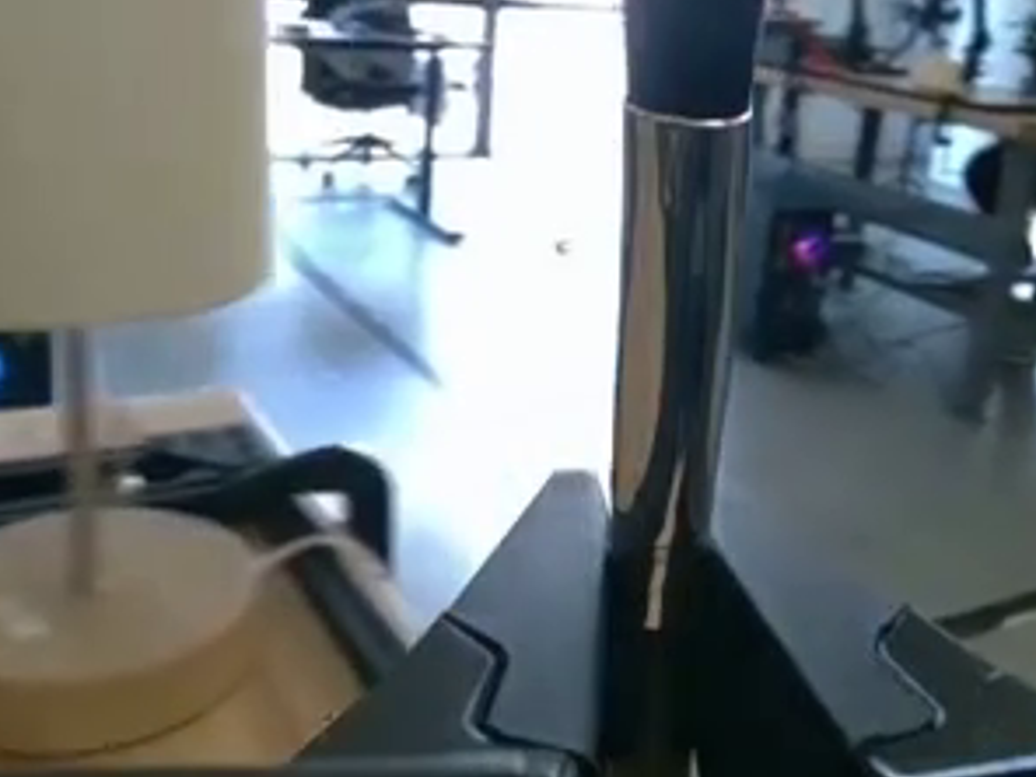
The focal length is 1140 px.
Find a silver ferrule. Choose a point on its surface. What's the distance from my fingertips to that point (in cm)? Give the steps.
Where the fingertips would meet: pixel (661, 526), depth ≈ 10.9 cm
Silver ferrule: pixel (684, 152), depth ≈ 7.7 cm
Ahead = object depth − fingertip depth = 7.7 − 10.9 = -3.2 cm
Right of the fingertips ≈ -0.2 cm
Down from the fingertips ≈ -3.1 cm
Total distance = √(ahead² + right² + down²) = √((-3.2)² + (-0.2)² + (-3.1)²) = 4.5 cm
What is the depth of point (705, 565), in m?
0.086
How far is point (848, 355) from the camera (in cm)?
359.0
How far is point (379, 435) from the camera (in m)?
2.779
